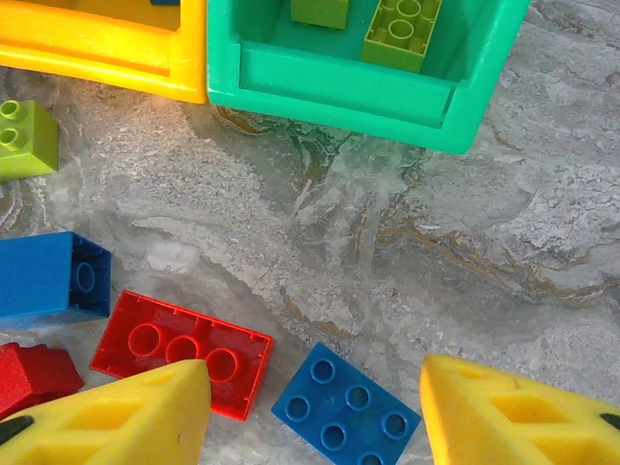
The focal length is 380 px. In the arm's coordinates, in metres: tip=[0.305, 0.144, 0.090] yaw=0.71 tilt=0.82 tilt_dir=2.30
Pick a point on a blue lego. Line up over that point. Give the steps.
Blue lego: at (354, 421)
Going straight down, the gripper lands at: (317, 377)
Offset right in the image: about 0.013 m
Offset up in the image: about -0.015 m
Image right, in the arm's axes = (cos(yaw), sin(yaw)) = (cos(0.71), sin(0.71)) = (0.758, 0.652)
Image up, in the arm's axes = (-sin(yaw), cos(yaw)) = (-0.652, 0.758)
Move = offset right * image right + offset up * image up = 0.013 * (0.758, 0.652) + (-0.015) * (-0.652, 0.758) = (0.020, -0.003) m
Target = tip + move = (0.305, 0.144) + (0.020, -0.003) = (0.325, 0.141) m
Length of the move = sqrt(0.020^2 + (-0.003)^2) = 0.02022 m
Already lined up (within 0.02 m)? 0.02022 >= 0.02, so no
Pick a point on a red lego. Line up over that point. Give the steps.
Red lego: at (149, 333)
Going straight down, the gripper lands at: (317, 377)
Offset right in the image: about -0.067 m
Offset up in the image: about 0.017 m
Image right, in the arm's axes = (cos(yaw), sin(yaw)) = (cos(0.71), sin(0.71)) = (0.758, 0.652)
Image up, in the arm's axes = (-sin(yaw), cos(yaw)) = (-0.652, 0.758)
Move = offset right * image right + offset up * image up = -0.067 * (0.758, 0.652) + 0.017 * (-0.652, 0.758) = (-0.062, -0.031) m
Target = tip + move = (0.305, 0.144) + (-0.062, -0.031) = (0.243, 0.113) m
Length of the move = sqrt((-0.062)^2 + (-0.031)^2) = 0.069 m
Already lined up (within 0.02 m)? 0.069 >= 0.02, so no
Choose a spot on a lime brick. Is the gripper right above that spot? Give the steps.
Lime brick: at (29, 130)
Going straight down, the gripper lands at: (317, 377)
Offset right in the image: about -0.136 m
Offset up in the image: about 0.113 m
Image right, in the arm's axes = (cos(yaw), sin(yaw)) = (cos(0.71), sin(0.71)) = (0.758, 0.652)
Image up, in the arm's axes = (-sin(yaw), cos(yaw)) = (-0.652, 0.758)
Move = offset right * image right + offset up * image up = -0.136 * (0.758, 0.652) + 0.113 * (-0.652, 0.758) = (-0.177, -0.003) m
Target = tip + move = (0.305, 0.144) + (-0.177, -0.003) = (0.128, 0.141) m
Length of the move = sqrt((-0.177)^2 + (-0.003)^2) = 0.177 m
Lined up (within 0.02 m)? 0.177 >= 0.02, so no
